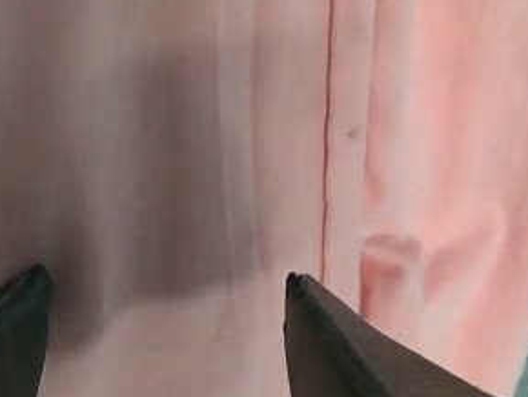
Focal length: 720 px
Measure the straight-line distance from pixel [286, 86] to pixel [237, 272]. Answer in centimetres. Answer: It comes to 4.6cm.
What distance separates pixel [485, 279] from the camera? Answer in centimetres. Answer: I'd say 24.0cm.
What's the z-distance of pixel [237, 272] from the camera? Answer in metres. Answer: I'd estimate 0.173m.
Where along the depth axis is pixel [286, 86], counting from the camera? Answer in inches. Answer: About 6.5in from the camera.
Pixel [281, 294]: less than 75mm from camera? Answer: No
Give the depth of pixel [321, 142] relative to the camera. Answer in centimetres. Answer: Around 17.6cm.
